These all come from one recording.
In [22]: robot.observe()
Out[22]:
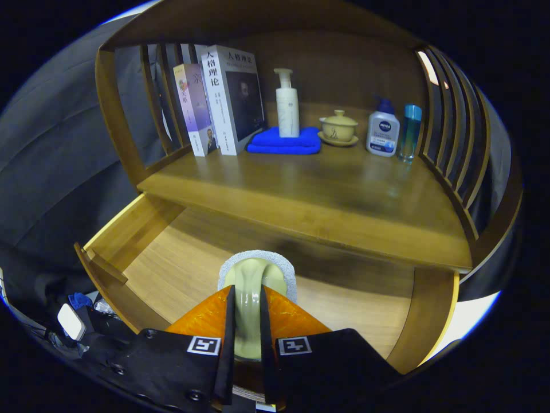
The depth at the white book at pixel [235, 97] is 28.2 cm.
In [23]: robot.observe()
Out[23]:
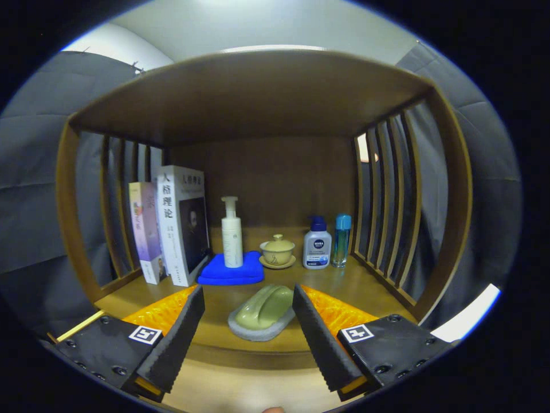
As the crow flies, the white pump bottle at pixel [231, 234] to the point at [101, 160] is 32.7 cm.
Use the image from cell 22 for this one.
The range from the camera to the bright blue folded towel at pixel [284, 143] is 32.5 cm.
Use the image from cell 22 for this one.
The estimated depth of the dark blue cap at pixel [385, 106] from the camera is 25.1 cm.
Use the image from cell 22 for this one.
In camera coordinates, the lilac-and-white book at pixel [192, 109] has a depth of 27.7 cm.
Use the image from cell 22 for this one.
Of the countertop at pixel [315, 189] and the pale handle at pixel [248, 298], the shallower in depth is the pale handle.
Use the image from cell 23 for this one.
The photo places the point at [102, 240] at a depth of 53.3 cm.
